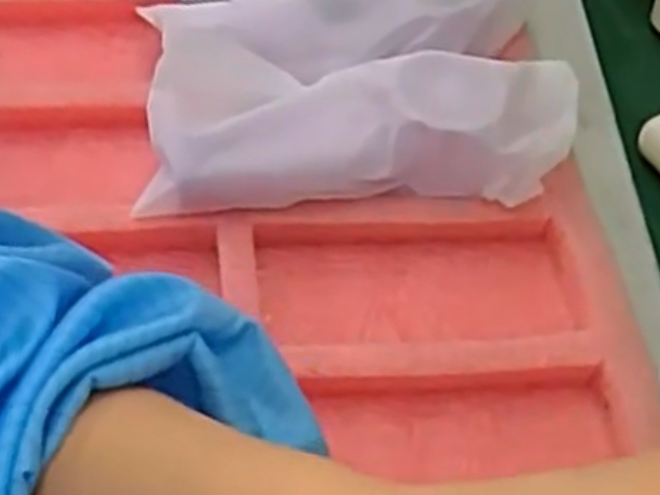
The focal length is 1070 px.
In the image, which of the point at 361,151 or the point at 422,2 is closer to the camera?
the point at 361,151

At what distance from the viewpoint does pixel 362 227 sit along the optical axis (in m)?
0.490

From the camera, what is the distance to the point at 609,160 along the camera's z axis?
0.583 meters

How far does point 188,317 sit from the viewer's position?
0.322m

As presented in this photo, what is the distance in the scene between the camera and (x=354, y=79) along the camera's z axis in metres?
0.497

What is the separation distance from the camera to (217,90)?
0.474 m

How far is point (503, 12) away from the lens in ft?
1.809

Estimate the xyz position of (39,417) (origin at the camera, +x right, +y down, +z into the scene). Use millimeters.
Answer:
(-77, 45, 282)

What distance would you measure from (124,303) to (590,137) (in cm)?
34.7

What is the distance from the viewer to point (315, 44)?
0.525m

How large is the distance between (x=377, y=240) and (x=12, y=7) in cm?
23.8

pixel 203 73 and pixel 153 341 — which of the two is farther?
pixel 203 73

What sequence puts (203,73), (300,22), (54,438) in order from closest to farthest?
(54,438), (203,73), (300,22)

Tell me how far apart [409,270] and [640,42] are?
0.898 feet

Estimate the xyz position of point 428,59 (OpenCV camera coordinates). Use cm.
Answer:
(4.6, -8.8, 50.3)

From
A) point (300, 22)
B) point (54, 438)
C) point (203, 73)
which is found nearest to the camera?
point (54, 438)

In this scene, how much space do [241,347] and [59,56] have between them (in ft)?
0.926

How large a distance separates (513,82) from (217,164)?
0.469 feet

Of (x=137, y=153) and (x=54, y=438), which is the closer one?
(x=54, y=438)

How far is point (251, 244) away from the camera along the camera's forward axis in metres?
0.486

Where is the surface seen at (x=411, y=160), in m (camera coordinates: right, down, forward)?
(0.036, -0.039, 0.482)

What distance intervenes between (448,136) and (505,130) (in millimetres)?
27

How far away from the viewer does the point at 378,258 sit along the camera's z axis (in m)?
0.496
